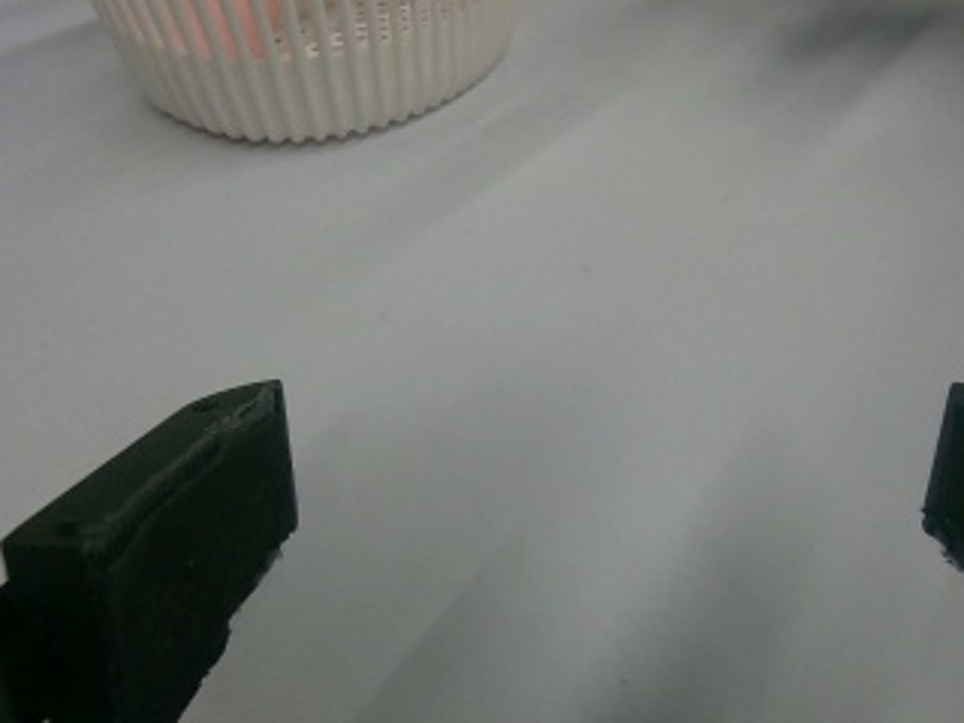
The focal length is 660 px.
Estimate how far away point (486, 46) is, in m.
0.244
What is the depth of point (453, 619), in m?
0.130
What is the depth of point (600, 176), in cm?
22.9
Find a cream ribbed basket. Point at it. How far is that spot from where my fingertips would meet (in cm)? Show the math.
Where the fingertips would meet: pixel (607, 405), depth ~ 11.4 cm
Cream ribbed basket: pixel (278, 70), depth ~ 19.8 cm
Forward = object depth - fingertip depth = 19.8 - 11.4 = 8.4 cm
Right of the fingertips ~ -9.3 cm
Down from the fingertips ~ -9.6 cm
Straight-line distance = sqrt(forward**2 + right**2 + down**2) = sqrt(8.4**2 + (-9.3)**2 + (-9.6)**2) = 15.8 cm
